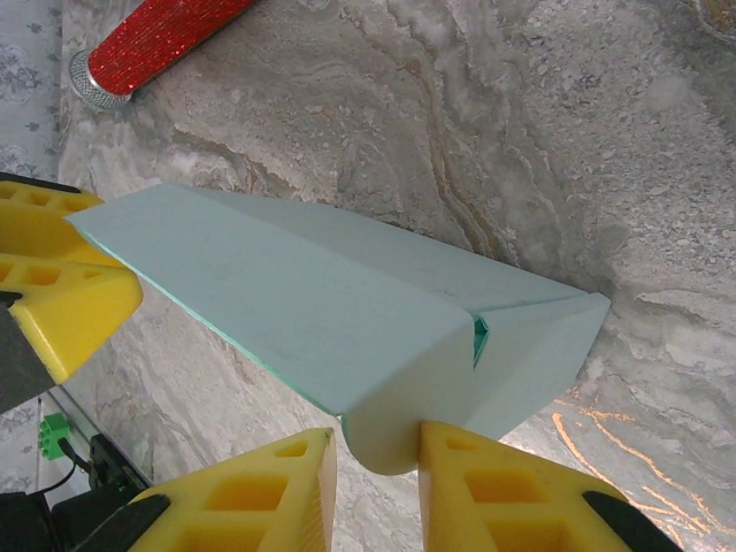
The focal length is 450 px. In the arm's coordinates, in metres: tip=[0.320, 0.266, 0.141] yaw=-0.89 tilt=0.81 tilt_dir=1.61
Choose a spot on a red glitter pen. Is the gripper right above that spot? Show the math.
Red glitter pen: pixel (162, 29)
Where the gripper would land: (374, 446)
Gap right in the image ≈ -0.246 m
Gap up in the image ≈ 0.212 m
Image right, in the arm's axes = (cos(yaw), sin(yaw)) = (cos(-0.89), sin(-0.89)) = (0.629, -0.777)
Image up, in the arm's axes = (-sin(yaw), cos(yaw)) = (0.777, 0.629)
Move = gap right × image right + gap up × image up = -0.246 × (0.629, -0.777) + 0.212 × (0.777, 0.629) = (0.010, 0.324) m
Goal = tip + move = (0.320, 0.266) + (0.010, 0.324) = (0.330, 0.590) m
Length of the move = √(0.010² + 0.324²) = 0.324 m
Lined up (within 0.02 m)? 0.324 ≥ 0.02, so no
